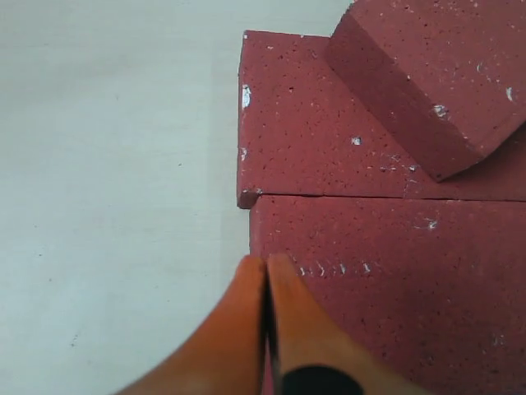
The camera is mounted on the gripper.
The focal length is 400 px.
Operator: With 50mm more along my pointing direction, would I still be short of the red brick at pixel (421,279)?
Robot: Yes
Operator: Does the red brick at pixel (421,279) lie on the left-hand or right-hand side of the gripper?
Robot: Right
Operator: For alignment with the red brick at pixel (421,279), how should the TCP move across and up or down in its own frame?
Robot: 99mm right, 77mm down
